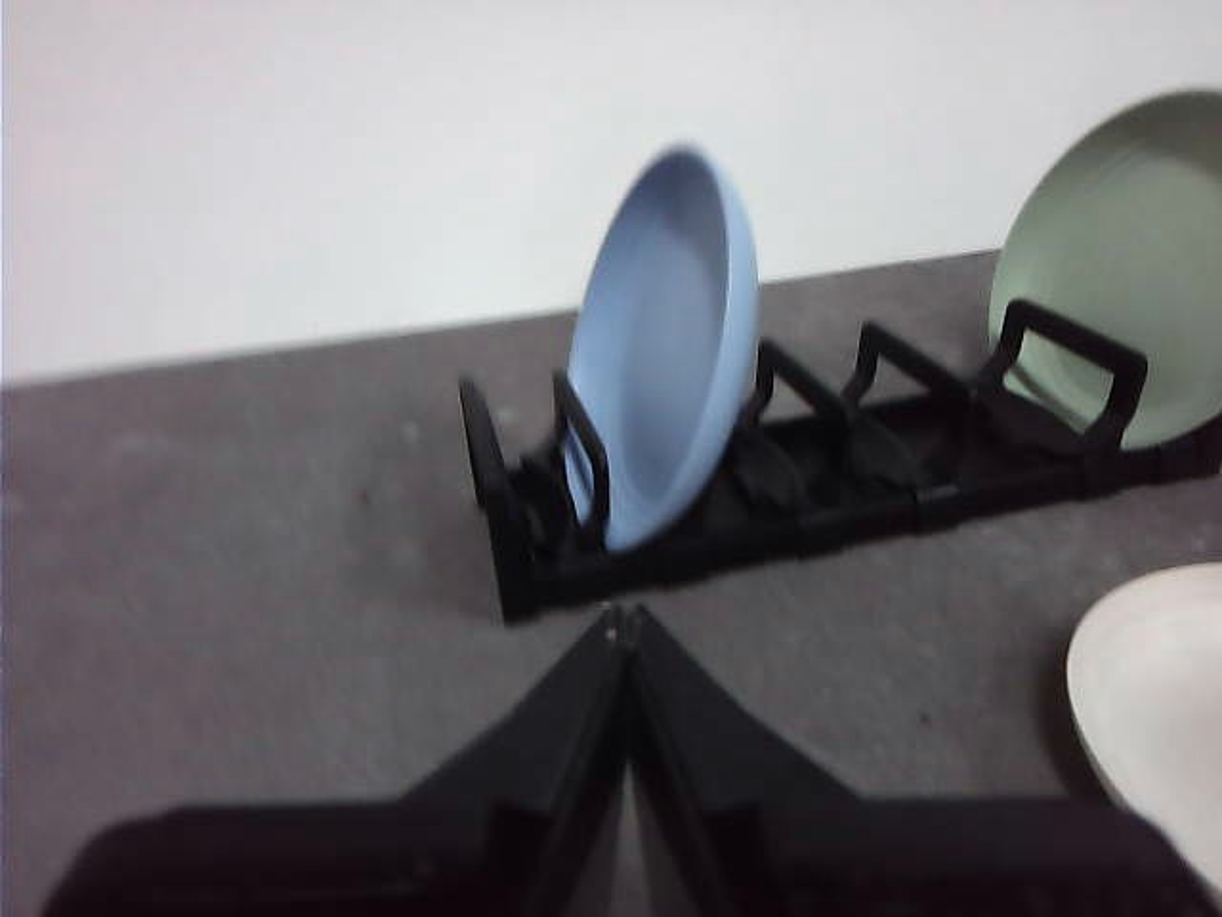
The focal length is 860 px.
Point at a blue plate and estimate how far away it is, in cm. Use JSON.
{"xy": [663, 339], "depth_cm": 45.0}
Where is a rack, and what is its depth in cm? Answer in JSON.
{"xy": [909, 459], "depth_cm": 47.3}
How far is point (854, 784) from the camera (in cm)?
31.9
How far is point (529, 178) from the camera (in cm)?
72.6
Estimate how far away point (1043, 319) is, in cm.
50.8
